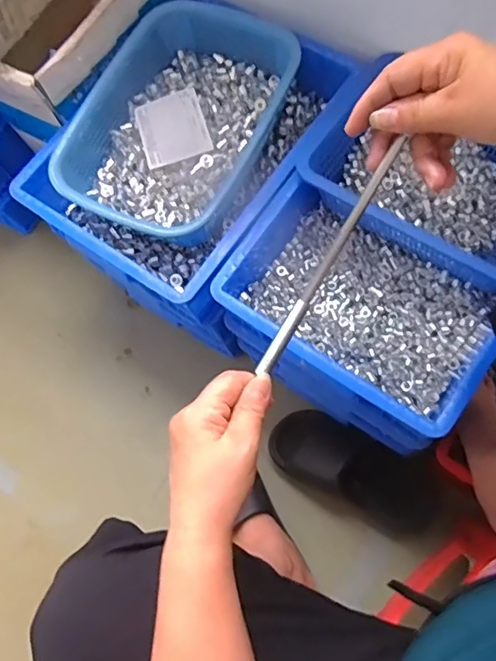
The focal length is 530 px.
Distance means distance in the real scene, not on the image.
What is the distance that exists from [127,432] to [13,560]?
260 millimetres

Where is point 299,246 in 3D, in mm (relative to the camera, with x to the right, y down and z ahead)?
(71, -115, 712)

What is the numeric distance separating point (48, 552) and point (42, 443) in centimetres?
17.3

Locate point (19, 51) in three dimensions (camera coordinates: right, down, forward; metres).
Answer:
(-0.362, -0.443, 0.826)

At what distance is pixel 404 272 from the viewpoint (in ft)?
2.21

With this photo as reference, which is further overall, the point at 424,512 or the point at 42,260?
the point at 42,260

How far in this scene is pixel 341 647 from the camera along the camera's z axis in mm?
444

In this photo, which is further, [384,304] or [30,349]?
[30,349]

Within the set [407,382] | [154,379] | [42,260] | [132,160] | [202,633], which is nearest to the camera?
[202,633]

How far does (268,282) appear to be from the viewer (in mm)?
703

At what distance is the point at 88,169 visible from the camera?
2.401ft

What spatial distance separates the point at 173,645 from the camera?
33.9 centimetres

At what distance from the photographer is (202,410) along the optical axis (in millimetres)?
381

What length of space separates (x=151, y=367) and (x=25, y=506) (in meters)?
0.30

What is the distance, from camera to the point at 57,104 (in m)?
0.70

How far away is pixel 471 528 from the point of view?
0.74 metres

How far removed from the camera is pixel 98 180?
740 mm

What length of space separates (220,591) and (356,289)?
1.432 feet

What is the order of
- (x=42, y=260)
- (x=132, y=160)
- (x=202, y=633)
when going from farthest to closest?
(x=42, y=260)
(x=132, y=160)
(x=202, y=633)

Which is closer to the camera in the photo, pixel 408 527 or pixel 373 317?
pixel 373 317

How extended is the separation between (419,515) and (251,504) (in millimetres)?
245

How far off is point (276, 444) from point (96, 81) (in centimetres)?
58.3

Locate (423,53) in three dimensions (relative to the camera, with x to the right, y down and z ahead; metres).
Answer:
(0.110, -0.174, 0.324)
